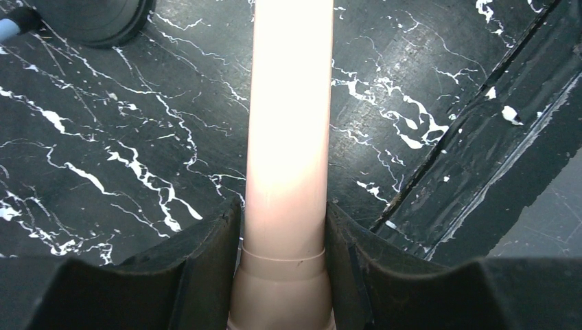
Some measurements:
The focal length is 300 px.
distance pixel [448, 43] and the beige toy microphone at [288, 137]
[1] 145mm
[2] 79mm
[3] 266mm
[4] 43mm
[3]

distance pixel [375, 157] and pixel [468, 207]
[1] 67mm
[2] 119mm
[2]

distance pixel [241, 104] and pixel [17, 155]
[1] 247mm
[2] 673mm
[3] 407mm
[1]

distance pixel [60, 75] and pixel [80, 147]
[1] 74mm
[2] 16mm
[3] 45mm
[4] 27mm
[1]

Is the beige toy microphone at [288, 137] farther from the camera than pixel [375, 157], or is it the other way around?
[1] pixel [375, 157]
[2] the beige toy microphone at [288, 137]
[1]

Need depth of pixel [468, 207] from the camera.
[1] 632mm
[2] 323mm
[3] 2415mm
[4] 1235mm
[2]

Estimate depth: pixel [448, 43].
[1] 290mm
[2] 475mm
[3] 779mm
[1]

